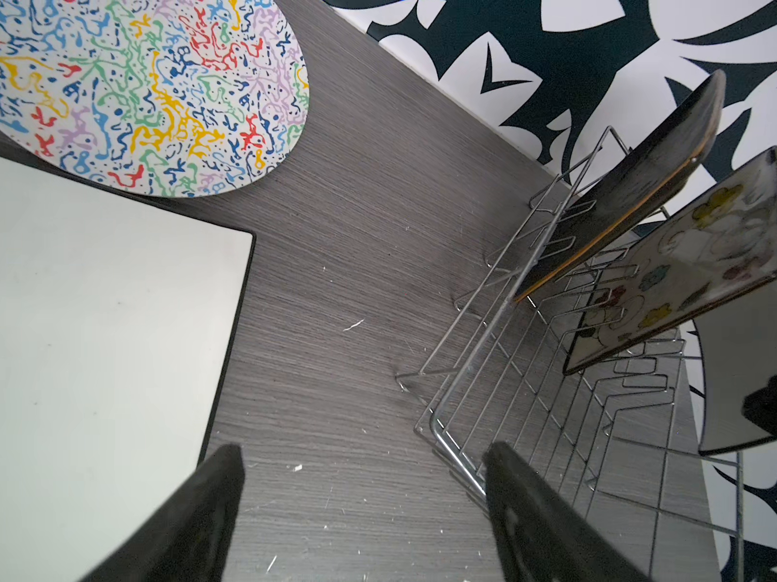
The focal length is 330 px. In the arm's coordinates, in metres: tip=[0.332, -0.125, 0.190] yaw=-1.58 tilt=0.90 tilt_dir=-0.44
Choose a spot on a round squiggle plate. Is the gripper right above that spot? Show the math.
Round squiggle plate: at (155, 95)
Spot straight below the gripper: (246, 425)
Offset right in the picture ≈ -0.096 m
Offset up in the picture ≈ 0.232 m
Picture right, in the arm's axes = (cos(yaw), sin(yaw)) = (cos(-1.58), sin(-1.58)) = (-0.009, -1.000)
Picture up, in the arm's axes = (-sin(yaw), cos(yaw)) = (1.000, -0.009)
Move = offset right · picture right + offset up · picture up = -0.096 · (-0.009, -1.000) + 0.232 · (1.000, -0.009) = (0.233, 0.094) m
Target = tip + move = (0.332, -0.125) + (0.233, 0.094) = (0.565, -0.031) m
Distance to move = √(0.233² + 0.094²) = 0.251 m
Lined up (within 0.02 m)? 0.251 ≥ 0.02, so no
